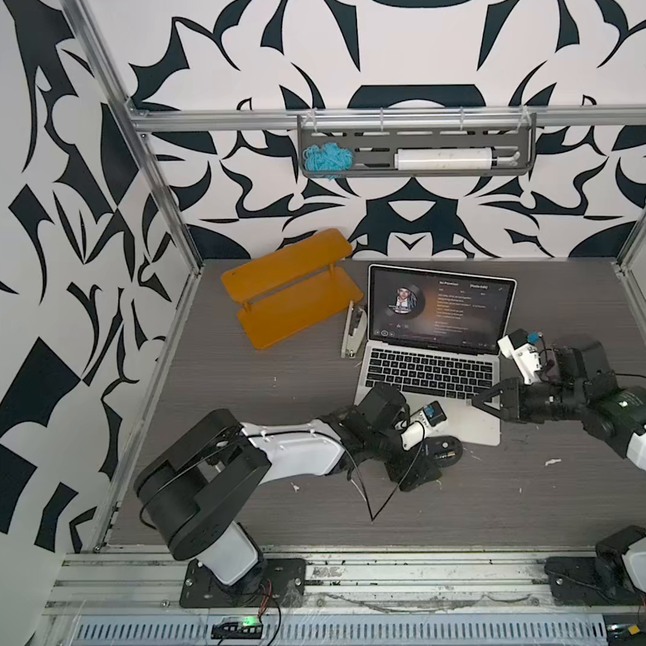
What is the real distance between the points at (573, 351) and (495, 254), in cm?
67.8
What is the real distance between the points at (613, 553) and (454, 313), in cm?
50.0
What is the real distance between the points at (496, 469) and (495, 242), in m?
0.603
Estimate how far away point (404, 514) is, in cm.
82.2
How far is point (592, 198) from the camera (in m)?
1.116
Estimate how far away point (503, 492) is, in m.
0.851
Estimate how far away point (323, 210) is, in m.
1.144
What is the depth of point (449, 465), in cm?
85.4
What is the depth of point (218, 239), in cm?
120.7
